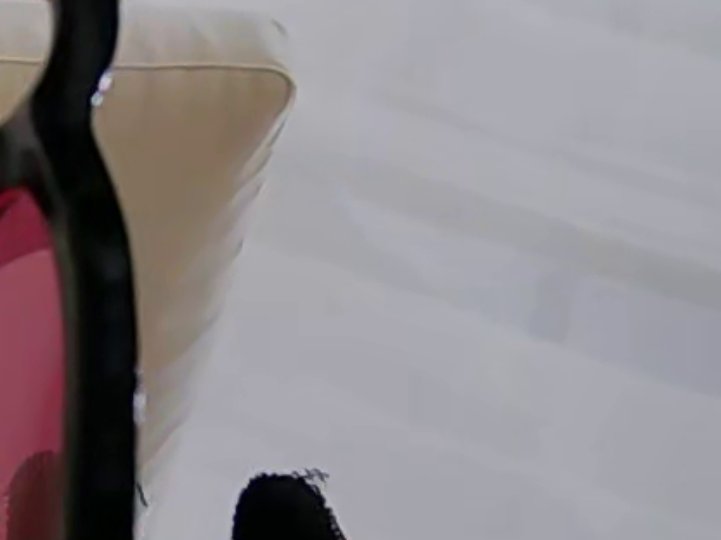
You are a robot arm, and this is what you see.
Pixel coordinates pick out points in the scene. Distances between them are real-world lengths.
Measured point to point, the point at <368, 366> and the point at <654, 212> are 151 mm apart.
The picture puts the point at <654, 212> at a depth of 471 mm.
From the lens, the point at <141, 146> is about 431 mm away.
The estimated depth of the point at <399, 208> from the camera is 449 mm.
